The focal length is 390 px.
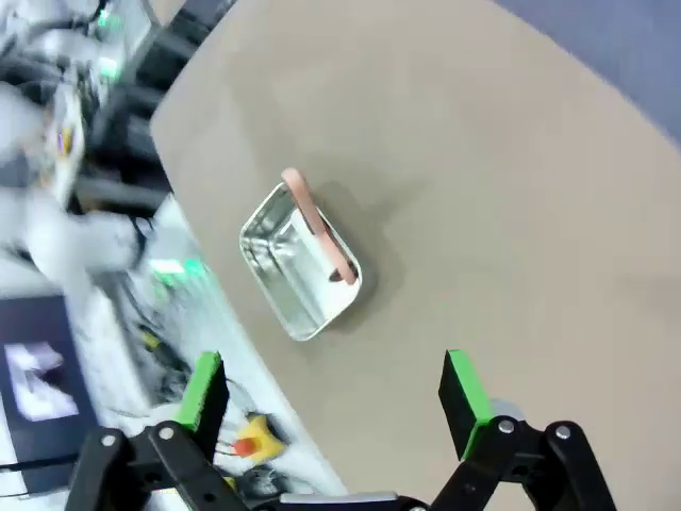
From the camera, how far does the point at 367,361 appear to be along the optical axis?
1.529 ft

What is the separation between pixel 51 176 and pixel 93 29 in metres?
0.920

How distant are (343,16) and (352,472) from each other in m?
0.671

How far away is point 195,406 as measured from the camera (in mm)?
105

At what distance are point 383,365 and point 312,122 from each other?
353 millimetres

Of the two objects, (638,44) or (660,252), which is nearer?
(660,252)

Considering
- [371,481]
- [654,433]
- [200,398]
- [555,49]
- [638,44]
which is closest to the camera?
[200,398]

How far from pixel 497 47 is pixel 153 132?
75.3 cm

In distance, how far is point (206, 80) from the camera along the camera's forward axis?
2.290 ft

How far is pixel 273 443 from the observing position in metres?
0.679

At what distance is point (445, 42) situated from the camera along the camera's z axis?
432 millimetres

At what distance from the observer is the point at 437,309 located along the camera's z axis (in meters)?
0.422

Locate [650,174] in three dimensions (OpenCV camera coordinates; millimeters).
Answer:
(317, -91, 299)

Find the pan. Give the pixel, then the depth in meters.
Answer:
(300, 263), 0.533 meters

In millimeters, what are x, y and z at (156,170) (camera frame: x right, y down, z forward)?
(-1055, -522, 1981)

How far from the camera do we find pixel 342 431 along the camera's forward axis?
47.8 centimetres

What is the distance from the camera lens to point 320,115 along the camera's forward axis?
53.1 centimetres

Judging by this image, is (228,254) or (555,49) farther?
(228,254)
